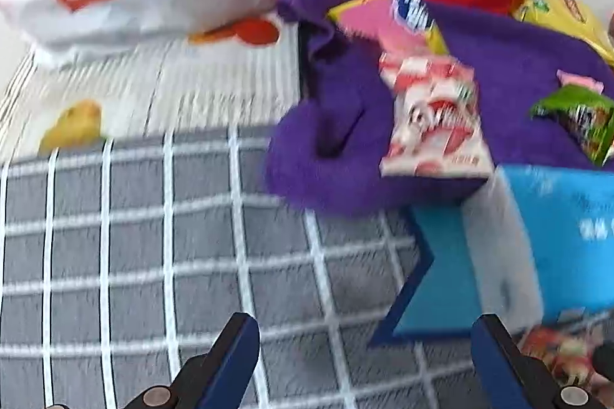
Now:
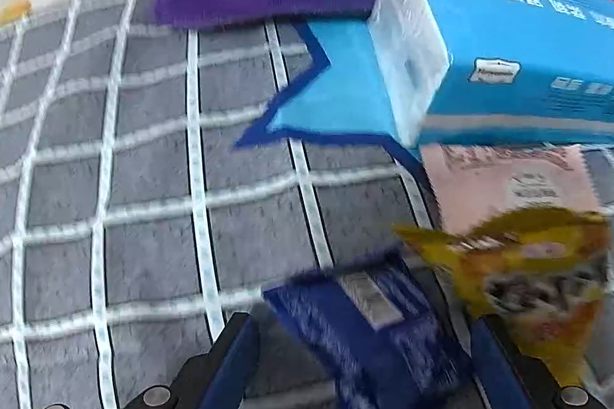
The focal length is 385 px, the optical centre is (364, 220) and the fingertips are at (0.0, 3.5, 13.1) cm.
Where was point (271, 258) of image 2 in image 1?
out of view
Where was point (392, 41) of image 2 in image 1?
[489, 253]
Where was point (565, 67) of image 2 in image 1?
out of view
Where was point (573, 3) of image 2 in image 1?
out of view
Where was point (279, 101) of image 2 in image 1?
[401, 304]
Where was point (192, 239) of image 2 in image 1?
out of view
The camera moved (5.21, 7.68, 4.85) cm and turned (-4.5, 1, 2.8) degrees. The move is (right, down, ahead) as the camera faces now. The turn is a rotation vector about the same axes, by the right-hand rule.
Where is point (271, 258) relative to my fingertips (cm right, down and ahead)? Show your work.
In image 1: out of view, so can't triangulate
Depth ~ 12.3 cm
Right of the camera = (x - centre x) * depth / focal length = (271 - 364) * 12.3 / 385 = -3.0 cm
Down from the camera = (y - centre y) * depth / focal length = (258 - 220) * 12.3 / 385 = 1.2 cm
From the fingertips = (right, down, depth) - fingertips = (-3.0, 1.2, 12.3) - (0.0, 3.5, 13.1) = (-3.0, -2.3, -0.8) cm
Between the fingers? no
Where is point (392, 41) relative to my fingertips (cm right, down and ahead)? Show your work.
In image 1: (489, 253)
Lens distortion: too large to triangulate
Depth ~ 15.7 cm
Right of the camera ~ 1.2 cm
Down from the camera ~ -8.0 cm
From the fingertips = (right, down, depth) - fingertips = (1.2, -8.0, 15.7) - (0.0, 3.5, 13.1) = (1.2, -11.5, 2.6) cm
Between the fingers? no
